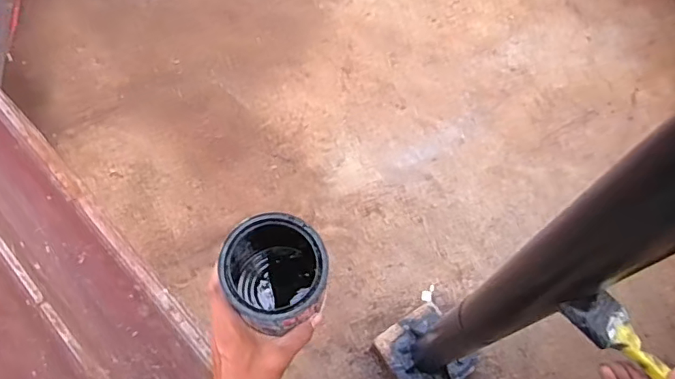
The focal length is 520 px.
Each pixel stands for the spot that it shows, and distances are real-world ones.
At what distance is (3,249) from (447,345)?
1277 mm

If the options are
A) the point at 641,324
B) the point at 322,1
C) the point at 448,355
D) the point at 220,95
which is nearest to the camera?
the point at 448,355

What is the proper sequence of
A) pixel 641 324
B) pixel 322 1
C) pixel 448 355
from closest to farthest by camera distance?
1. pixel 448 355
2. pixel 641 324
3. pixel 322 1

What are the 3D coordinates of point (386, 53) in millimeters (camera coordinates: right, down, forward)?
(178, -498, 1953)

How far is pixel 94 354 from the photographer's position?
4.516 feet

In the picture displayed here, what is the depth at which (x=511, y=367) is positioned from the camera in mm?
1458

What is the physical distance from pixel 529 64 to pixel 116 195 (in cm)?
150.2

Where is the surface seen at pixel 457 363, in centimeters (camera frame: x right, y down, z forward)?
(30.4, 44.3, 133.5)

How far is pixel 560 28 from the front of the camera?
2.022m

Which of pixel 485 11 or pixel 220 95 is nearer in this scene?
pixel 220 95

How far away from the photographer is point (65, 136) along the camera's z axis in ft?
5.642

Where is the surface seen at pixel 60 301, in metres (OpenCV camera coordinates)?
(-0.791, 0.320, 1.432)

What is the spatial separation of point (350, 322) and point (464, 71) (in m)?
0.995

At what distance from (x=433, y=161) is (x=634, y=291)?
2.328ft

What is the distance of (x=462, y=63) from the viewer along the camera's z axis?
1925 mm

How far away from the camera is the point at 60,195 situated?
1604 millimetres

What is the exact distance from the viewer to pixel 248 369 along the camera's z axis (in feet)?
1.738

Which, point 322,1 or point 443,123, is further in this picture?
point 322,1

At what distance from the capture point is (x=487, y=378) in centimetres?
144.3

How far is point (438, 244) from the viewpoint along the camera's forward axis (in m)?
1.623

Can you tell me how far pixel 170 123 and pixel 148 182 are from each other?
0.769ft

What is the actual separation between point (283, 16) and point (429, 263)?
1081 mm
